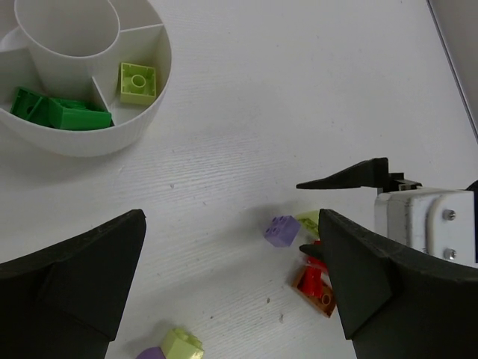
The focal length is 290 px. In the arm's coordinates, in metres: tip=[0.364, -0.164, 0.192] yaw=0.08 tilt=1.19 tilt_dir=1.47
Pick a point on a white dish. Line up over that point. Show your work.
White dish: at (97, 142)
Spot straight below the gripper: (167, 240)
Offset right in the image: about -0.073 m
Offset up in the image: about 0.069 m
Image right, in the arm's axes = (cos(yaw), sin(yaw)) = (cos(0.08), sin(0.08)) = (0.997, 0.080)
Image up, in the arm's axes = (-sin(yaw), cos(yaw)) = (-0.080, 0.997)
Move = offset right * image right + offset up * image up = -0.073 * (0.997, 0.080) + 0.069 * (-0.080, 0.997) = (-0.078, 0.063) m
Target = tip + move = (0.364, -0.164) + (-0.078, 0.063) = (0.286, -0.101) m
Length of the move = sqrt((-0.078)^2 + 0.063^2) = 0.100 m
Lined up before the move (within 0.02 m)? 0.100 >= 0.02, so no
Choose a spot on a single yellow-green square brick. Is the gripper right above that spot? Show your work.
Single yellow-green square brick: at (138, 82)
Spot straight below the gripper: (167, 240)
Offset right in the image: about -0.045 m
Offset up in the image: about 0.146 m
Image right, in the arm's axes = (cos(yaw), sin(yaw)) = (cos(0.08), sin(0.08)) = (0.997, 0.080)
Image up, in the arm's axes = (-sin(yaw), cos(yaw)) = (-0.080, 0.997)
Move = offset right * image right + offset up * image up = -0.045 * (0.997, 0.080) + 0.146 * (-0.080, 0.997) = (-0.057, 0.142) m
Target = tip + move = (0.364, -0.164) + (-0.057, 0.142) = (0.307, -0.022) m
Length of the move = sqrt((-0.057)^2 + 0.142^2) = 0.153 m
Lined up (within 0.02 m)? 0.153 >= 0.02, so no
